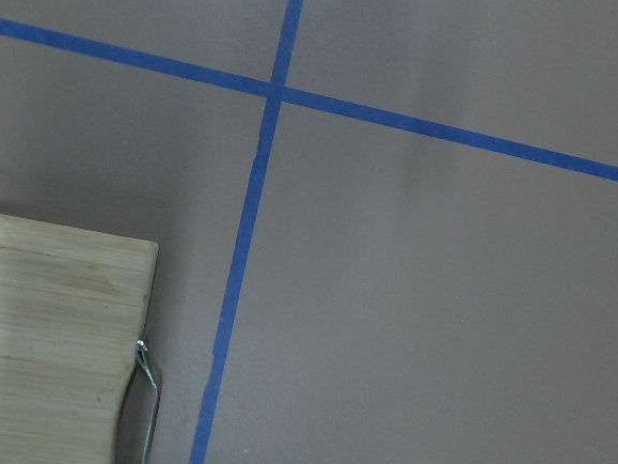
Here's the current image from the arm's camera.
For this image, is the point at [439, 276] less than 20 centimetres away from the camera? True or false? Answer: false
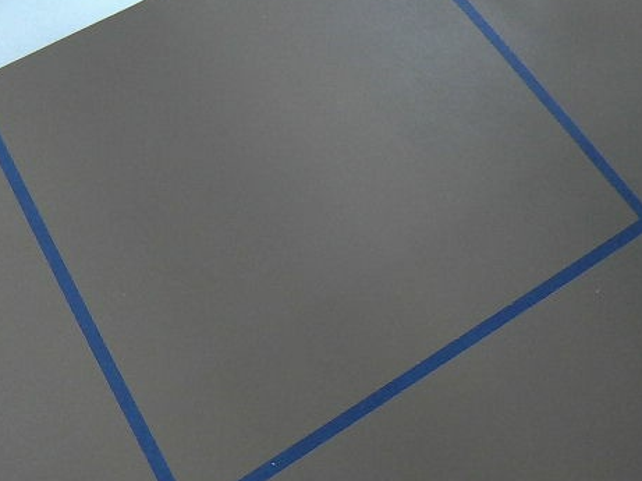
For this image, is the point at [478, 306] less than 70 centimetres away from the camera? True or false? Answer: true
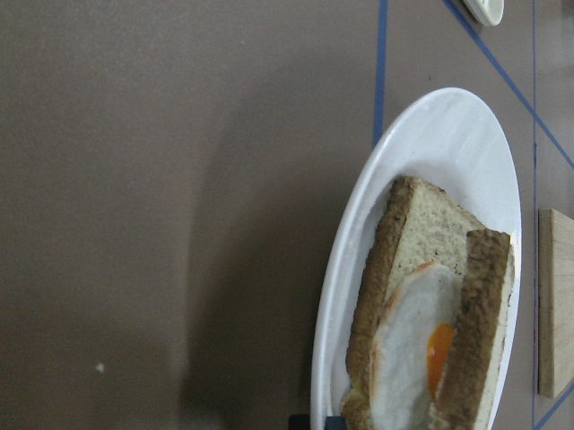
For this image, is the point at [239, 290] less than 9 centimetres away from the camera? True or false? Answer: false
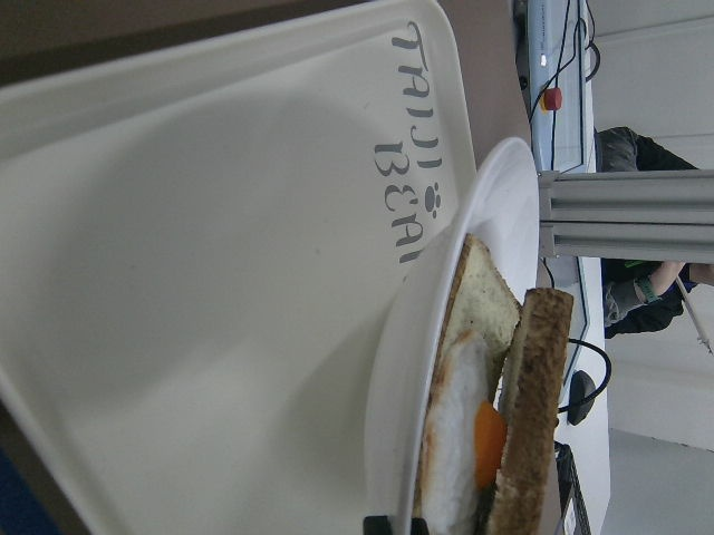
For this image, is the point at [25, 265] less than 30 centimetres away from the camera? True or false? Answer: true
